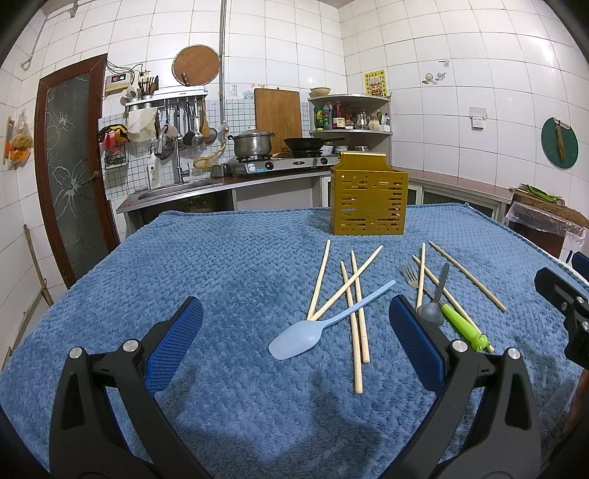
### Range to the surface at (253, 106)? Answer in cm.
Roughly 158.9 cm.

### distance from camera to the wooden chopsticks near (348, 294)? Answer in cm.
Roughly 26.6 cm.

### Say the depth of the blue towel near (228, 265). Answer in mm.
Roughly 349 mm.

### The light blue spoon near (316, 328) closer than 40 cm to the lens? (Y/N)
Y.

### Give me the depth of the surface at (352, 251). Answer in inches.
Roughly 14.6 in.

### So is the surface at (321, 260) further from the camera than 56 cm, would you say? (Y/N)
N.

